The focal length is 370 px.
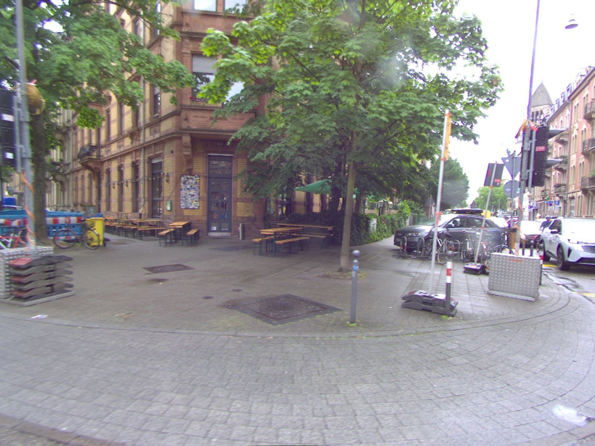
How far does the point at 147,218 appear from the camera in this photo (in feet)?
52.8

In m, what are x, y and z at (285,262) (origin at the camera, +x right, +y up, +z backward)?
(-0.32, -1.02, -9.77)

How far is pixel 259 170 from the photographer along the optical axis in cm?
1425

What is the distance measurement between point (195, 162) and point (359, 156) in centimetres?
989

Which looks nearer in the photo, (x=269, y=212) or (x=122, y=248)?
(x=122, y=248)

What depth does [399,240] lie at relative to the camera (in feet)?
45.9

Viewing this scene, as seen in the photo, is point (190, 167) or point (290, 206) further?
point (290, 206)

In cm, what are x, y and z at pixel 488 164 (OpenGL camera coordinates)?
(527, 154, -1015)

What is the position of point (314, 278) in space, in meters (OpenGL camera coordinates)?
(0.35, -1.14, -7.88)

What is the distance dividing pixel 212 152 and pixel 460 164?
64780 mm

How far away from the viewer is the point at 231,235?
16.1 m

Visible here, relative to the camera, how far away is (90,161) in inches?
952

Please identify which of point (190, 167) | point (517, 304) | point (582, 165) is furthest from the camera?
point (582, 165)

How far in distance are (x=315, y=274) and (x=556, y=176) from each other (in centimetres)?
5510

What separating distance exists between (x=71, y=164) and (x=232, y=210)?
23.7 m

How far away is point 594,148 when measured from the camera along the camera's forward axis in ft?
108

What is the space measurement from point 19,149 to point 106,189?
2022 centimetres

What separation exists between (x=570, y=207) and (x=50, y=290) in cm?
5202

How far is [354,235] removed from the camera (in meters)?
15.8

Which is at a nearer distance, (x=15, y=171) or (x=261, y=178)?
(x=15, y=171)

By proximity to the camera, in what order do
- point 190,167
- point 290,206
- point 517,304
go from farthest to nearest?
1. point 290,206
2. point 190,167
3. point 517,304

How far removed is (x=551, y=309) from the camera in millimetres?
6203

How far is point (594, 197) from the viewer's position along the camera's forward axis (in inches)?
1403
